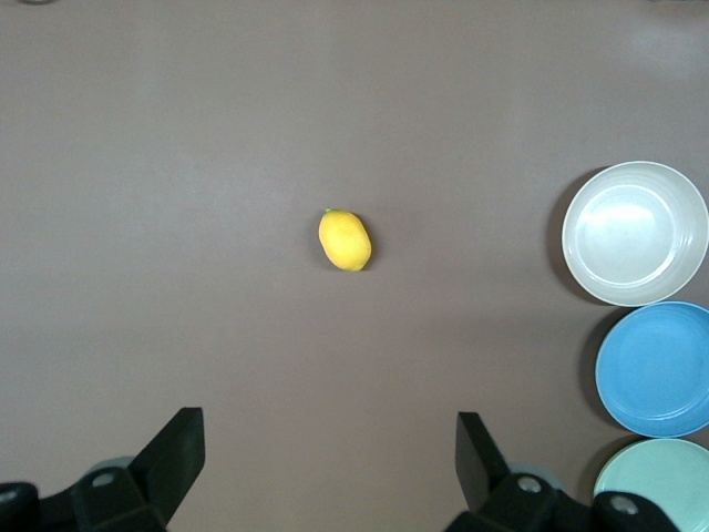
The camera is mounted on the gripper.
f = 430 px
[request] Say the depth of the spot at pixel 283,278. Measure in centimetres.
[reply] I'd estimate 62.6cm.
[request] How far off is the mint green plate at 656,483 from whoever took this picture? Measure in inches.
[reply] The mint green plate at 656,483 sits about 24.6in away.
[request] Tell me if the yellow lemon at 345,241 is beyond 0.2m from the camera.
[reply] Yes.
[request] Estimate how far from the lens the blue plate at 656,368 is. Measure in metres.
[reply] Roughly 0.616m.
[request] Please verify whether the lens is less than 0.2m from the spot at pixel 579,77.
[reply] No.
